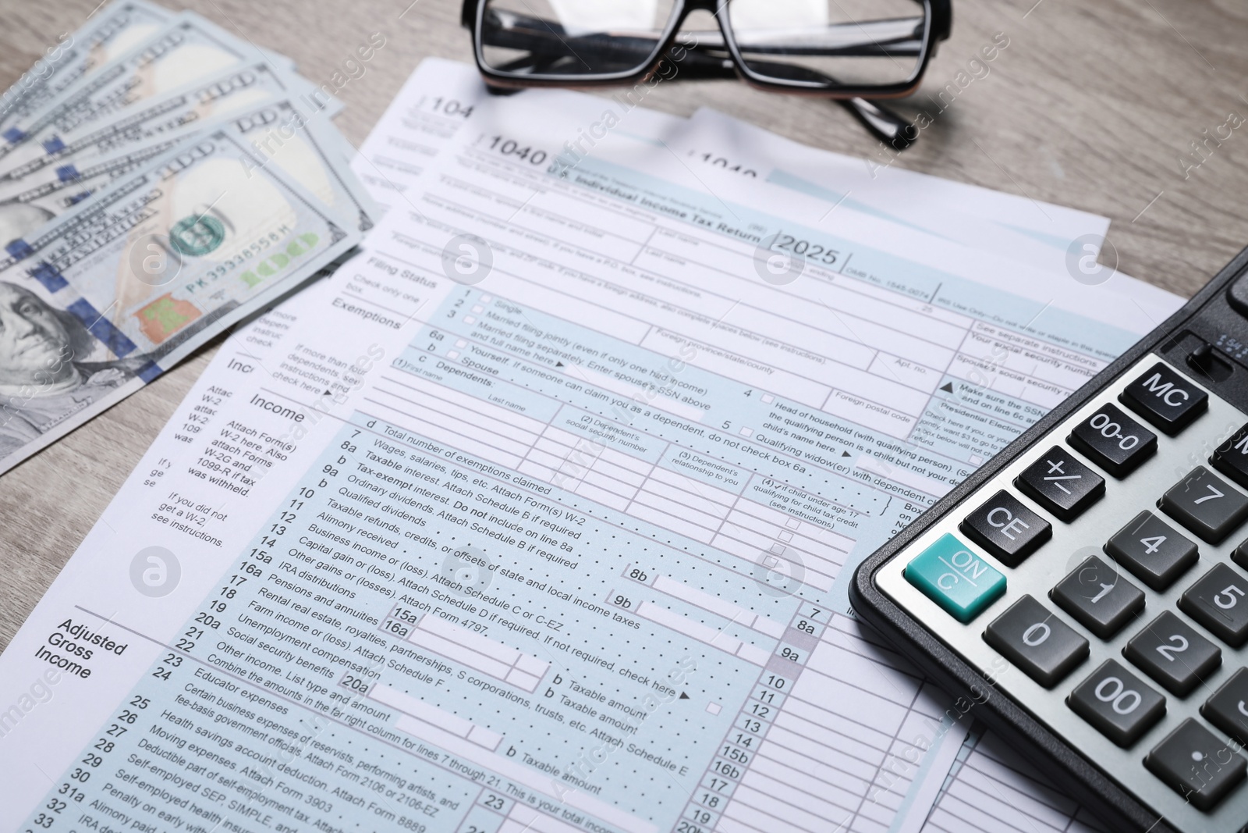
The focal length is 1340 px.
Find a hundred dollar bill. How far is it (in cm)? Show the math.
Location: (310, 158)
Opposite edges: (256, 110), (376, 218)
Span in the image = sqrt((376 - 256)^2 + (218 - 110)^2) = 161 px
Physical span: about 4.8 cm
Depth = focal length * physical span / span in the image = 1340 * 4.8 / 161 = 40.0 cm
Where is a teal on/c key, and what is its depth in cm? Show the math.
Location: (955, 578)
Opposite edges: (914, 557), (996, 599)
Span in the image = sqrt((996 - 914)^2 + (599 - 557)^2) = 92 px
Physical span: about 2.1 cm
Depth = focal length * physical span / span in the image = 1340 * 2.1 / 92 = 30.6 cm
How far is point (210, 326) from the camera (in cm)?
37.1
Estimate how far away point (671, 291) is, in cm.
37.5
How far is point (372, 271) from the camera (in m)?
0.381
